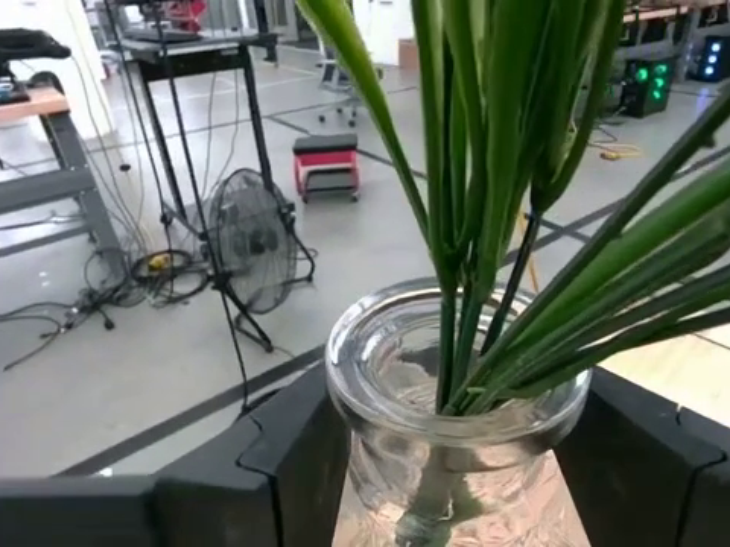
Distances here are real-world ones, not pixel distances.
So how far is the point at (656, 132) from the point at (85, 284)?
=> They're about 3.35 m apart.
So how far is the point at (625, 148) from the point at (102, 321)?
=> They're about 2.94 m apart.
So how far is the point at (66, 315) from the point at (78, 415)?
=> They're about 0.64 m apart.
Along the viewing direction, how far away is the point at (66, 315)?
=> It's 2.10 m away.
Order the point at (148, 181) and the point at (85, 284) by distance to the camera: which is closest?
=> The point at (85, 284) is nearer.
